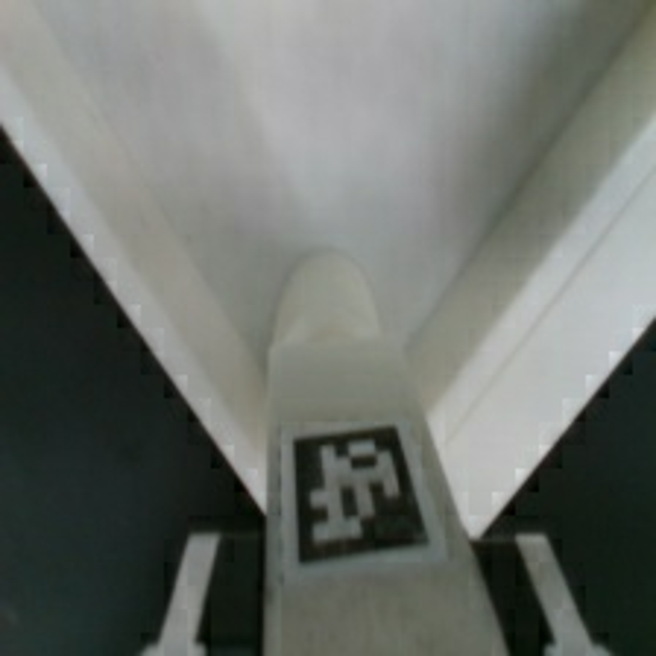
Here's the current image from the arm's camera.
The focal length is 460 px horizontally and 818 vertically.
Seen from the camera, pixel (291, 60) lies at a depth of 126 mm.
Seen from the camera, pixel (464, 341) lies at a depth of 126 mm.
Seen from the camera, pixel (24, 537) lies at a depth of 159 mm.
